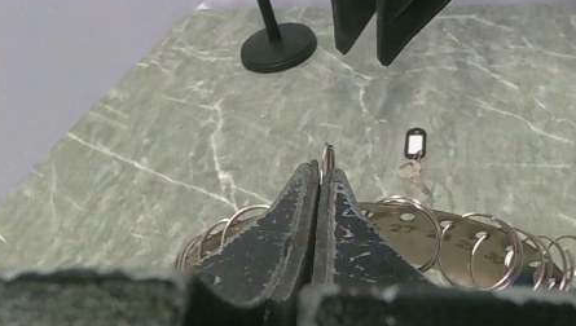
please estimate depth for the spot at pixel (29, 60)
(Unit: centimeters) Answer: about 71.8 centimeters
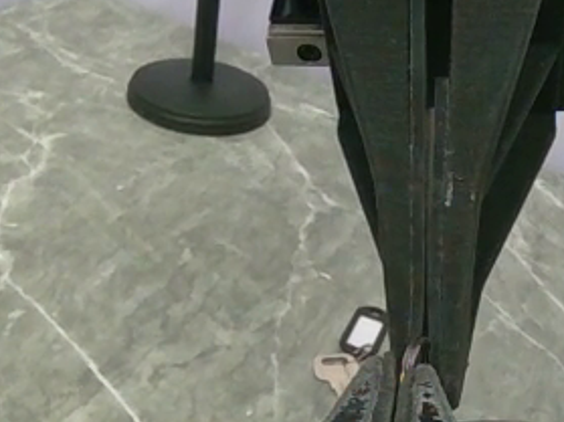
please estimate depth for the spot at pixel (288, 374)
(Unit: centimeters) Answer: about 46.3 centimeters
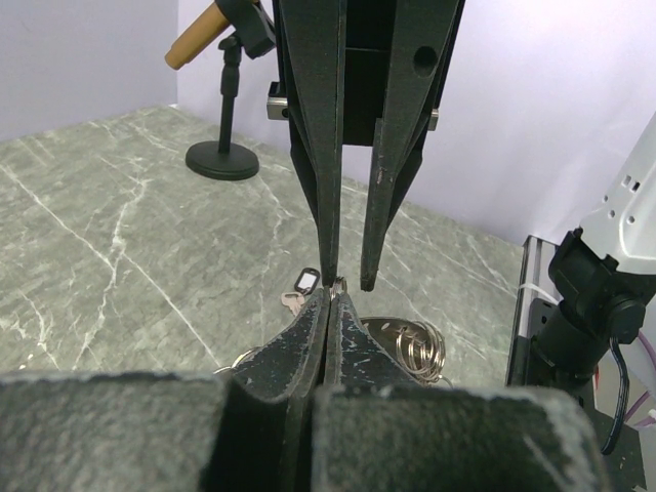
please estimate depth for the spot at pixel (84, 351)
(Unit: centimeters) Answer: about 37.2 centimeters
